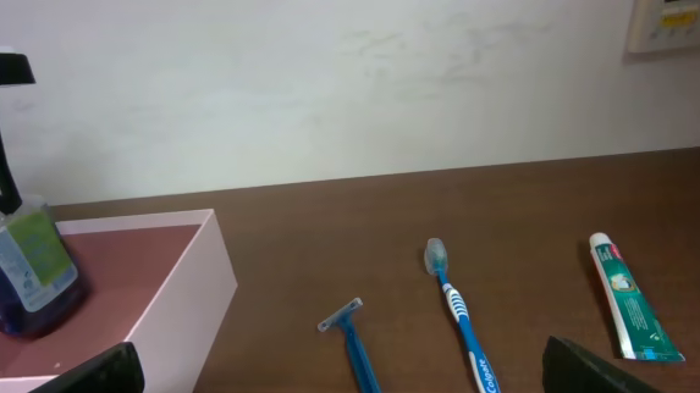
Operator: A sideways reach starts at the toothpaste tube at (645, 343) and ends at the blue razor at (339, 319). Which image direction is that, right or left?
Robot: left
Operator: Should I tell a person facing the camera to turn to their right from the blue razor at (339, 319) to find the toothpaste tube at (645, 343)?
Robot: no
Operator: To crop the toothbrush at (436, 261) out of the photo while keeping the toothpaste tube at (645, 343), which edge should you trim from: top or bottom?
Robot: top
